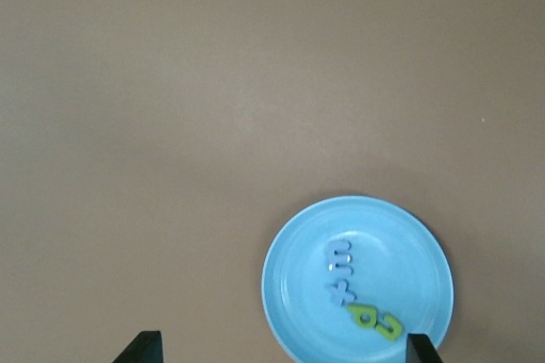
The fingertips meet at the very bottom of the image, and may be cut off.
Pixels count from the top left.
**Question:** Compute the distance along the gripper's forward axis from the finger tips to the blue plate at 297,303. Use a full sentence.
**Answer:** For the fingertips to be even with the blue plate at 297,303, the arm must advance 288 mm.

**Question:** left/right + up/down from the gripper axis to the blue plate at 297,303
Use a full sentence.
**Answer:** The alignment correction needed for the blue plate at 297,303 in the tool frame is 4 mm to the left and 78 mm down.

